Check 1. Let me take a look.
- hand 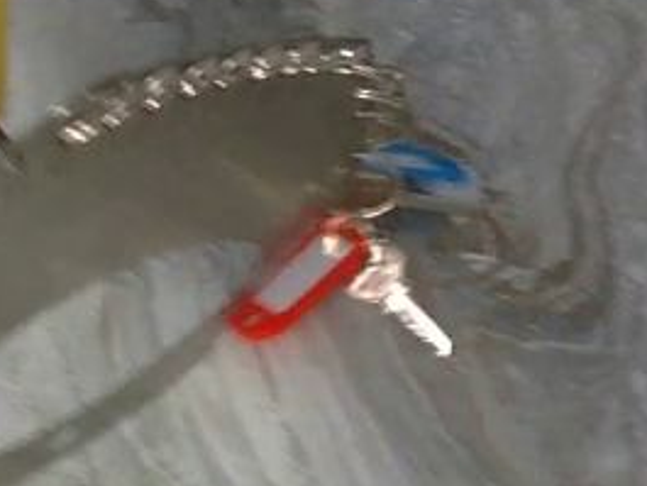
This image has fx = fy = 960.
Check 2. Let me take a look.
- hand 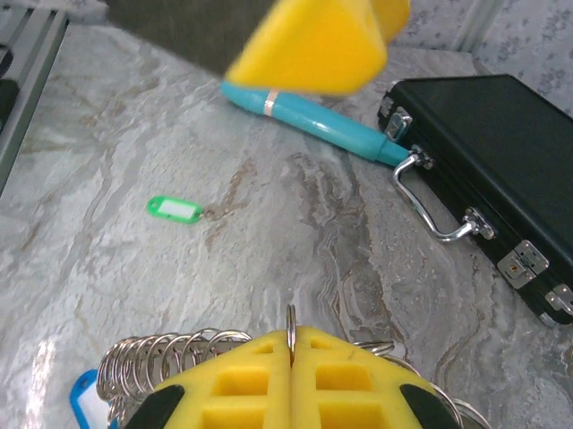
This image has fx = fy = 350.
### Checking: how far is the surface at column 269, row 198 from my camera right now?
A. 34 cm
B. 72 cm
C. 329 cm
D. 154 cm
A

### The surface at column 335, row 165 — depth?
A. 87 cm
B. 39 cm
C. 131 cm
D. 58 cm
B

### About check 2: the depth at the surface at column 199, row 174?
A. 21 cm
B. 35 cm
B

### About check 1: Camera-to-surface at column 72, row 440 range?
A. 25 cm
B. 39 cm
A

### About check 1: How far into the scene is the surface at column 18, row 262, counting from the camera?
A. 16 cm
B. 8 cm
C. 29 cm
A

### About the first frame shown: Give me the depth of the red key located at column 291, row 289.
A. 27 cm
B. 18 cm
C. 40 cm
A

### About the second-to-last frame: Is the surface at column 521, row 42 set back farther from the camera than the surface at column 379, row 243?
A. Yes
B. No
A

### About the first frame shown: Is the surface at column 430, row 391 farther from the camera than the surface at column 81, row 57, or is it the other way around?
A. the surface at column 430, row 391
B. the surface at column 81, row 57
B

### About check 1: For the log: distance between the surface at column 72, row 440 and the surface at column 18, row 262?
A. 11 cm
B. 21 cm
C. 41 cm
A

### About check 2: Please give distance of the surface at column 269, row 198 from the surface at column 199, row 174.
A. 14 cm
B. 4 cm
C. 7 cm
C

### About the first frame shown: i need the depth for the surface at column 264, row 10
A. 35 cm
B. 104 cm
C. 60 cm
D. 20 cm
A

